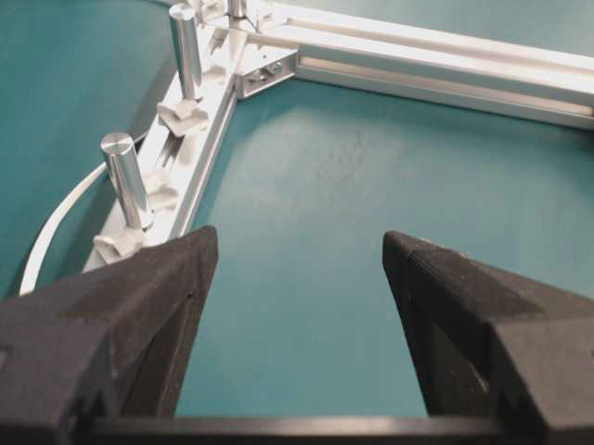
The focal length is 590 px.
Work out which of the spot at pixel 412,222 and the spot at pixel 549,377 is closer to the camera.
The spot at pixel 549,377.
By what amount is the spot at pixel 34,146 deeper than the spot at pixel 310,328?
Around 2.0 inches.
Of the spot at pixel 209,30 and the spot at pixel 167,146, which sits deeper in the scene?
The spot at pixel 209,30.
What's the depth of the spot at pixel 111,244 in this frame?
Around 9.8 inches.
